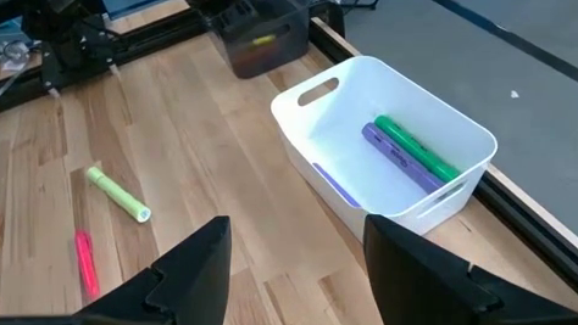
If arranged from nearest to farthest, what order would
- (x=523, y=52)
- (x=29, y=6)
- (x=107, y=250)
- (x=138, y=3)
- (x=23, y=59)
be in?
(x=107, y=250) → (x=29, y=6) → (x=23, y=59) → (x=523, y=52) → (x=138, y=3)

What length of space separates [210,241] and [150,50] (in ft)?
2.226

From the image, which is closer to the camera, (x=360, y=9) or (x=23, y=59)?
(x=23, y=59)

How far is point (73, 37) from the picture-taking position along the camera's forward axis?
62.0cm

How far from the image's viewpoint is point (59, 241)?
17.34 inches

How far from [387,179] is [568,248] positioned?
16.8 cm

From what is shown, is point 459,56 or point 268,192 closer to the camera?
point 268,192

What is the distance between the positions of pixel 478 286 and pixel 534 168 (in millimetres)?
1613

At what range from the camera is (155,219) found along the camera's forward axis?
1.459ft

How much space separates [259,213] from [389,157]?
0.159 metres

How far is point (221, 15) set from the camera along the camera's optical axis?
0.490 m

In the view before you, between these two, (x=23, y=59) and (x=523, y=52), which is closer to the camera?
(x=23, y=59)

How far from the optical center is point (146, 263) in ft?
1.341

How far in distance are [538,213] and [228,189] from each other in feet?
1.020

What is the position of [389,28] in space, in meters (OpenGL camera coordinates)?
(0.540, 0.726, -2.163)

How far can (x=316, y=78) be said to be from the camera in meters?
0.449

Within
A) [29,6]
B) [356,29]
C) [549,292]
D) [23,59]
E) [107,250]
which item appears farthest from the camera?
[356,29]

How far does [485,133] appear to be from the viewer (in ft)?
1.181

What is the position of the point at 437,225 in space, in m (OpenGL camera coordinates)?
(0.144, -0.062, -0.395)

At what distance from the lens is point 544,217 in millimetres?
368

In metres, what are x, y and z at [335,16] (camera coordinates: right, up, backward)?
(0.077, 0.243, -0.659)

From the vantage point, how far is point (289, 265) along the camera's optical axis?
387 millimetres

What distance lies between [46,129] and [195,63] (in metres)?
0.255
